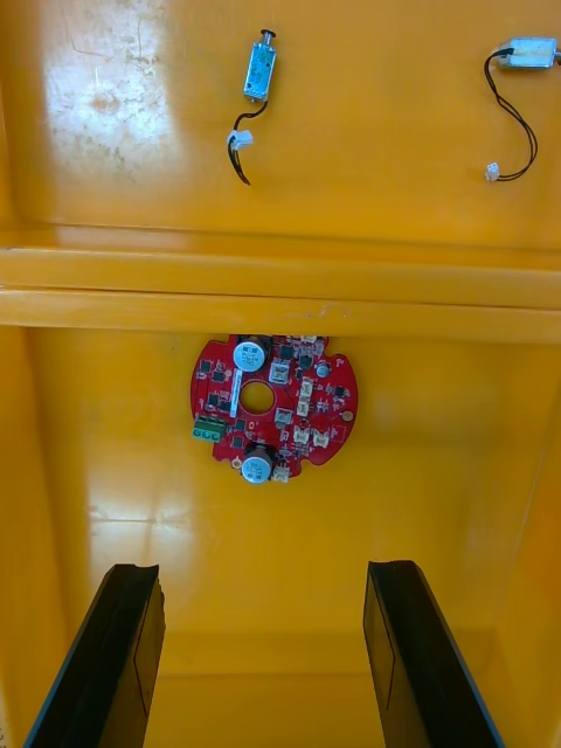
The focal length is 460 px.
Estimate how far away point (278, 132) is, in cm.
21.6
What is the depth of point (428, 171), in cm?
22.4
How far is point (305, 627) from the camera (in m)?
0.314
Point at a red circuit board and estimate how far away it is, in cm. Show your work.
Pixel: (332, 406)
Endpoints: (192, 407), (357, 407)
Apparent span = 357 − 192 = 165 px
Physical span ≈ 8.9 cm
Depth = focal length × physical span / apparent span = 460 × 8.9 / 165 = 24.8 cm
